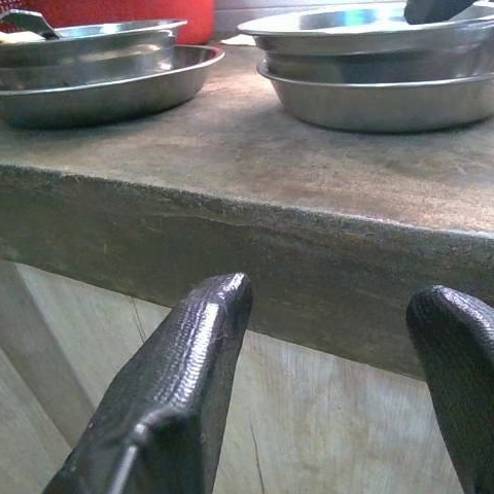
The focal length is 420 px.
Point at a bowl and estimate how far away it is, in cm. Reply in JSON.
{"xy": [449, 87], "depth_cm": 19.1}
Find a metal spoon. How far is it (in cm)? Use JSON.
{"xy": [26, 20], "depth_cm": 21.8}
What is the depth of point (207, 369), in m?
0.065
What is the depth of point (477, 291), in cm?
14.2
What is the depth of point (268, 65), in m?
0.243
